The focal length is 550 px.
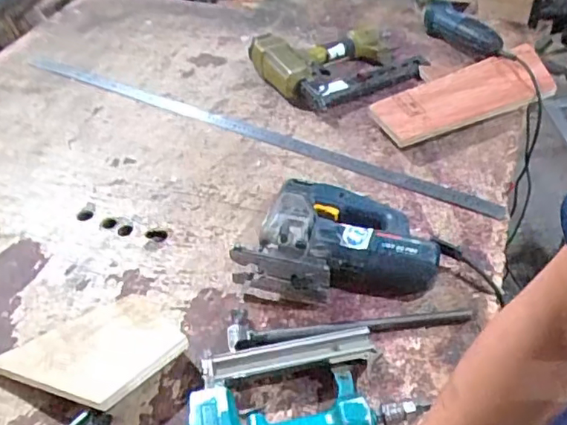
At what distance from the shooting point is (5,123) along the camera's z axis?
1.042 metres

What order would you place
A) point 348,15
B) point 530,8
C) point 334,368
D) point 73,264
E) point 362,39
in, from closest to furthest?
point 334,368, point 73,264, point 362,39, point 348,15, point 530,8

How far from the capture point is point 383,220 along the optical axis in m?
0.756

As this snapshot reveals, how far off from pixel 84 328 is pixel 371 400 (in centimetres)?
35.2

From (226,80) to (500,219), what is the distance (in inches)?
23.62

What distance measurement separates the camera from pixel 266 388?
0.636m

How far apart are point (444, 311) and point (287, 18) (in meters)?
0.824

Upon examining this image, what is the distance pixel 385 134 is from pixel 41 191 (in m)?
0.552

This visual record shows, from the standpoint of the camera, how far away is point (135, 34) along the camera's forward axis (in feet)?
4.053

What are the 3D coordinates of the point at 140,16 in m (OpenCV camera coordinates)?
(-0.329, -0.451, 1.301)

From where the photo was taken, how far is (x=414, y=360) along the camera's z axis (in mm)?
647

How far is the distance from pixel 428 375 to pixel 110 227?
500 mm

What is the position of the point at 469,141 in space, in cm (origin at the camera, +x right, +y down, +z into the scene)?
(30.4, -11.6, 89.1)

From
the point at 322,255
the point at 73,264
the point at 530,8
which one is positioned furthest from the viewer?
the point at 530,8

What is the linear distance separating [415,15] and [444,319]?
755 millimetres

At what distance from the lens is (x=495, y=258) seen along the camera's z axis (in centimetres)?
73.1

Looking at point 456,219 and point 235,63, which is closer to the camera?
point 456,219

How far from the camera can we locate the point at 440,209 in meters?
0.805

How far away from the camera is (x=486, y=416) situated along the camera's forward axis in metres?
0.396

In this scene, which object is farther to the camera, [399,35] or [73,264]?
[399,35]

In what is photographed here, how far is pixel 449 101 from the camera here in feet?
2.999

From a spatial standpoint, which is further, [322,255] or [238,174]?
[238,174]

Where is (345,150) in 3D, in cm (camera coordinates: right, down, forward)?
(10.2, -10.3, 91.1)
